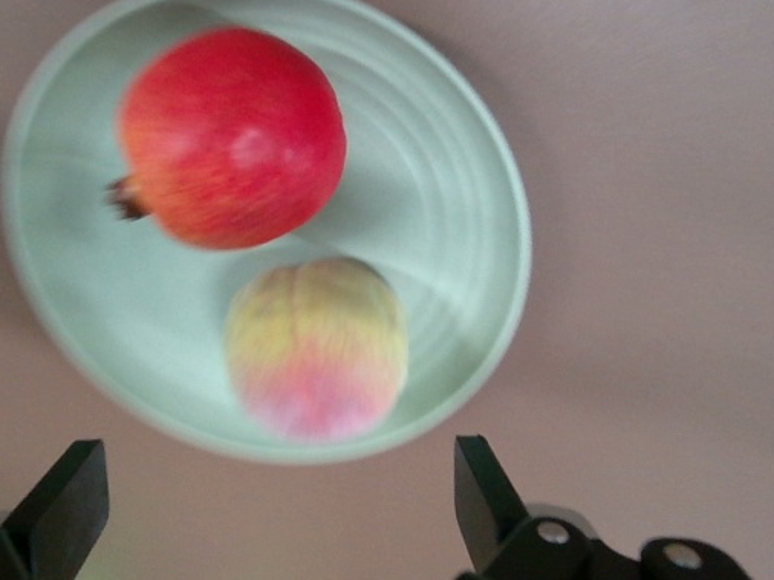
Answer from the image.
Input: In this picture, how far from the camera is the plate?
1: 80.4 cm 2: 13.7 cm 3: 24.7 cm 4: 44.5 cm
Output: 3
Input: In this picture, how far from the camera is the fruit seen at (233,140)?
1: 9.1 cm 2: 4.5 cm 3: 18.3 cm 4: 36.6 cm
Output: 3
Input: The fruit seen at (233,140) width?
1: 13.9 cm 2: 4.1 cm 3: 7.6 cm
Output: 3
